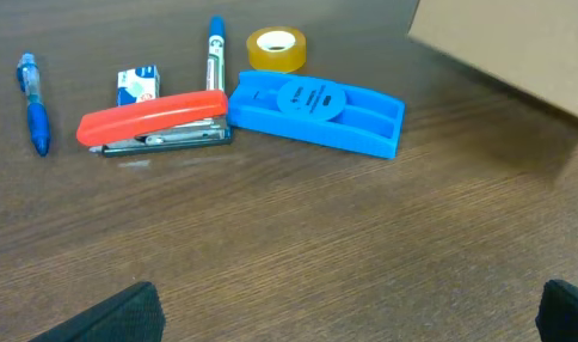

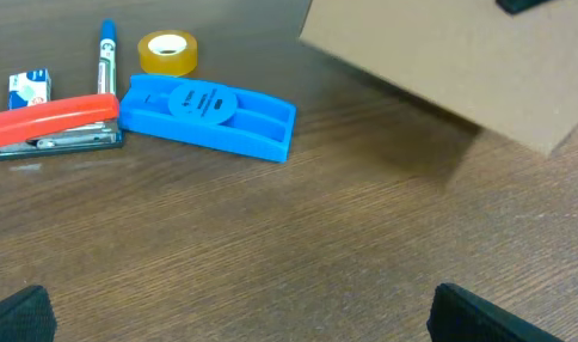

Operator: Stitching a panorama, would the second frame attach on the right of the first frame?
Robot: yes
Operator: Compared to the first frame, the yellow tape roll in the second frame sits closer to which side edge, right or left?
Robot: left
